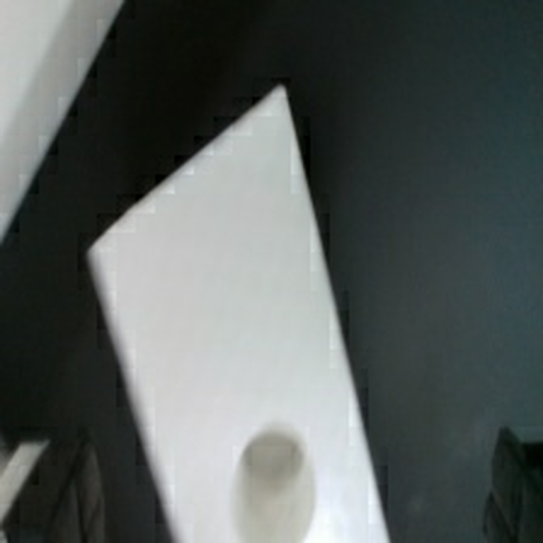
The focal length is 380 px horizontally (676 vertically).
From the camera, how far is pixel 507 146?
13.4 centimetres

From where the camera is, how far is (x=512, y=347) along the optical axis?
14.4cm

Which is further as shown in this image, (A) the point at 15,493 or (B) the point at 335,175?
(B) the point at 335,175

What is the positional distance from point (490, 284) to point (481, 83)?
41mm

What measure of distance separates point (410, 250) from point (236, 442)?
7.3cm

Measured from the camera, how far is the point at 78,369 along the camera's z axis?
137mm

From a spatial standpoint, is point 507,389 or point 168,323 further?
point 507,389

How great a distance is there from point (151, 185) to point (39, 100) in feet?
0.119

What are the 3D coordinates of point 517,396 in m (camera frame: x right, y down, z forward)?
(0.093, 0.028, 0.147)

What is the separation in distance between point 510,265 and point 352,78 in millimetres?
70

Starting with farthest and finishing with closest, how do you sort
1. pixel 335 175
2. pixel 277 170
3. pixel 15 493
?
pixel 335 175, pixel 277 170, pixel 15 493

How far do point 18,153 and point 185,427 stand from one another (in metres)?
0.074

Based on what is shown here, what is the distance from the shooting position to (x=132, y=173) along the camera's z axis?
12.9 centimetres

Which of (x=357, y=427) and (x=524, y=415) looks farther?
(x=524, y=415)

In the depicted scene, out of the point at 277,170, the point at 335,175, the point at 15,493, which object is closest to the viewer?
the point at 15,493

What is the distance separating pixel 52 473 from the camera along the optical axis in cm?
7.0

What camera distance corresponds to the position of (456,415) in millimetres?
147

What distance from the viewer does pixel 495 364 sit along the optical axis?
0.145m

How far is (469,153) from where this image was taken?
5.28 inches

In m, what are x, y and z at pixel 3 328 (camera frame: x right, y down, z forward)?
(-0.095, 0.012, 0.134)

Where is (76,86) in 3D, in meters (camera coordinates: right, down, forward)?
(-0.064, -0.033, 0.124)

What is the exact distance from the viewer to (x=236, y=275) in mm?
106

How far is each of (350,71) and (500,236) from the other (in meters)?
0.065
